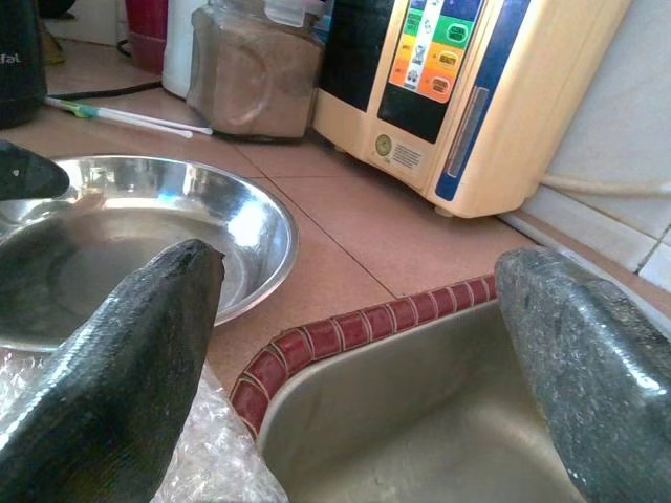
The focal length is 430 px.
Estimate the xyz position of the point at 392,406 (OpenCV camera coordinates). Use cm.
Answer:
(4.0, 11.1, 28.5)

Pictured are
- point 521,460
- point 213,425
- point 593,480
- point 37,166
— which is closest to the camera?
point 593,480

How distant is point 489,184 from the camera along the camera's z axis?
332 millimetres

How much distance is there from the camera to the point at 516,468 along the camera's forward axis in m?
0.338

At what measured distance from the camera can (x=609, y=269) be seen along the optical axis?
37.0 centimetres

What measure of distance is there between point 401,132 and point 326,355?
0.221 m

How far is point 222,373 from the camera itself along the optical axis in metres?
0.177

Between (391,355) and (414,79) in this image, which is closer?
(391,355)

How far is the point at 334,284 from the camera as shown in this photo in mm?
255

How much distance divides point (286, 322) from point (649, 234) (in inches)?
13.54

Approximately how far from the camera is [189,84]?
494 millimetres

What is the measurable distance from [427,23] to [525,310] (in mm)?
307

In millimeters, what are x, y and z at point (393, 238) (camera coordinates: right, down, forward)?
(46, -5, 325)

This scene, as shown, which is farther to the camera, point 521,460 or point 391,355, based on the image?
point 521,460

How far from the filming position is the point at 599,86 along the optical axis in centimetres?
38.5

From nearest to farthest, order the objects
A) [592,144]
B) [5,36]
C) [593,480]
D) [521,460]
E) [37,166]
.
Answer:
[593,480]
[37,166]
[5,36]
[521,460]
[592,144]

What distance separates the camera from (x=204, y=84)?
1.358 ft

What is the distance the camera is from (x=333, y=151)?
470mm

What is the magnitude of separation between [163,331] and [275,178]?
0.316m

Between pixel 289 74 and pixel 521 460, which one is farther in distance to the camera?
pixel 289 74

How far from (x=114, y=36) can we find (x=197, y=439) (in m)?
0.734

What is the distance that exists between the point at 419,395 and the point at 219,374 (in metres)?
0.177

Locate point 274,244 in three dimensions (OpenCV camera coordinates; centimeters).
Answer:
(-3.4, 0.0, 23.6)
